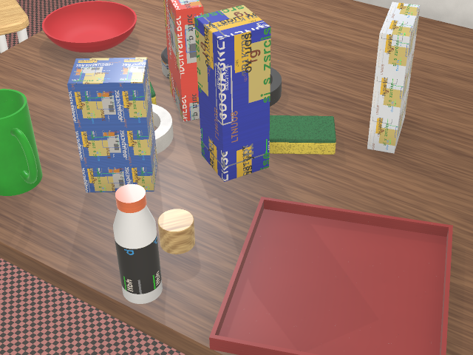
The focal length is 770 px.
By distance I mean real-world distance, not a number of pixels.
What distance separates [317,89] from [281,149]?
182mm

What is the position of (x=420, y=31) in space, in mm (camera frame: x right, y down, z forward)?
(318, -252, 1321)

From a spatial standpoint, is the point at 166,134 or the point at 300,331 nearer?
the point at 300,331

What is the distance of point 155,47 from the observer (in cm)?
128.8

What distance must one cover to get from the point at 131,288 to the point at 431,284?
0.325m

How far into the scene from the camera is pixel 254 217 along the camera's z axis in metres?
0.908

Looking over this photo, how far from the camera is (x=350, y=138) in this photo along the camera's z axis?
1067 mm

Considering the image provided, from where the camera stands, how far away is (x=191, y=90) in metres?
1.080

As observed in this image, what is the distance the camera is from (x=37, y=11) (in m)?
3.327

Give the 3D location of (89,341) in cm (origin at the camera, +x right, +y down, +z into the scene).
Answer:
(-35.7, 39.7, 185.7)

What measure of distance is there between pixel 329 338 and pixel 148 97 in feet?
1.189

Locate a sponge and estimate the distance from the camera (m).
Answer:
(302, 134), 1.031 m

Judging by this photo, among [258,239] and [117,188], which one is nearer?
[258,239]

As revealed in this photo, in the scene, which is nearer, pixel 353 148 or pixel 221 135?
pixel 221 135

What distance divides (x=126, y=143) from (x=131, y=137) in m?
0.012

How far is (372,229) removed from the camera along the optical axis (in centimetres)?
91.1

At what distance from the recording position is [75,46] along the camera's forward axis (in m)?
1.231

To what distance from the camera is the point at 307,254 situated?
2.880ft
